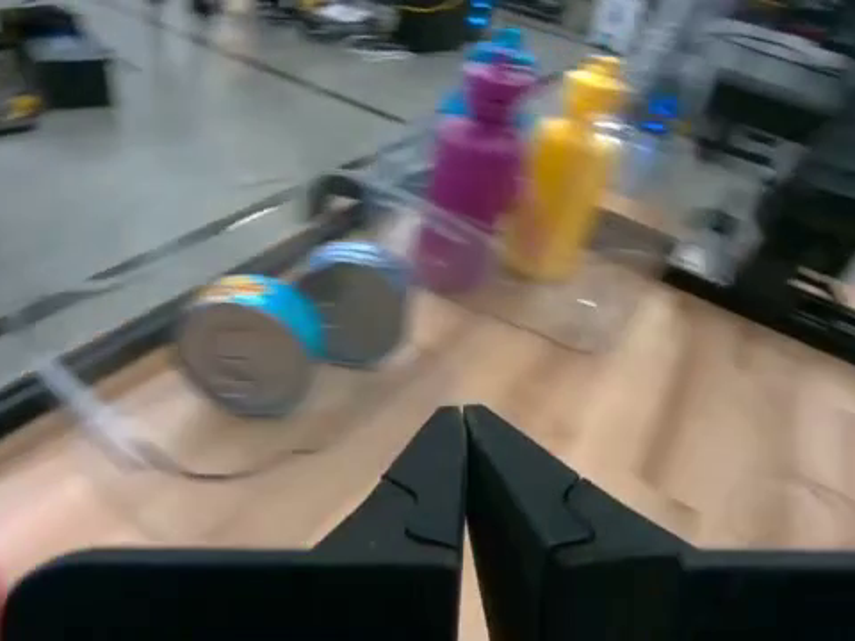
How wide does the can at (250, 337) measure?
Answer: 0.078 m
